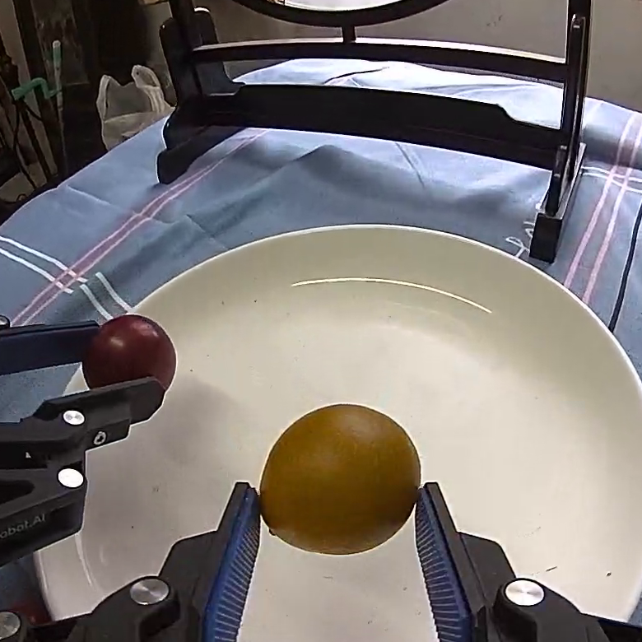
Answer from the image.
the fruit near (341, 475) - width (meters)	0.036
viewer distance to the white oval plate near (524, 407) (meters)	0.212
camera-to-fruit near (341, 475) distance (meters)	0.108
